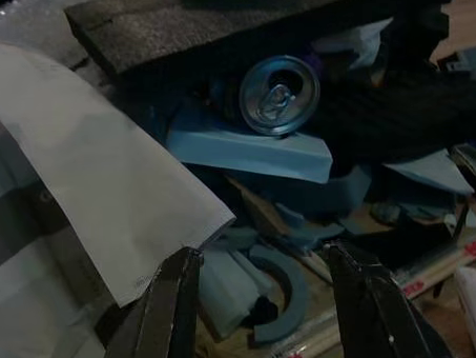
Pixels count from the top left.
Prompt: If I flick the white paper seen at [132, 204] sideways toward whichever left-or-right border of the image is farthest, does it go right or left?
Response: Right.

Prompt: Which way should the camera pan to bring the white paper seen at [132, 204] to the centre of the view, right or left?
Response: Left.

